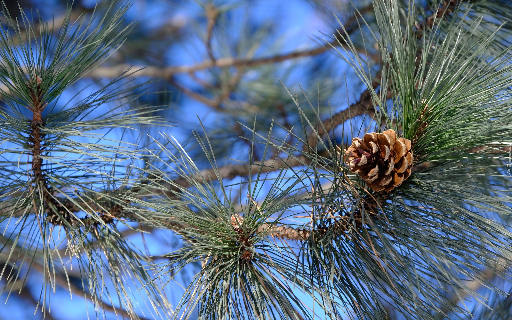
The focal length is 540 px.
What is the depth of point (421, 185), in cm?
56.6
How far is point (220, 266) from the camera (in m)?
0.582
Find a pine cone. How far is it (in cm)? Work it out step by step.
Pixel: (381, 160)
Opposite edges: (345, 151), (411, 167)
Span in the image = √((411 - 345)² + (167 - 151)²) = 68 px
Physical span ≈ 7.0 cm
Depth = focal length × physical span / span in the image = 540 × 7.0 / 68 = 55.6 cm
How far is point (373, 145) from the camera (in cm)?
54.5
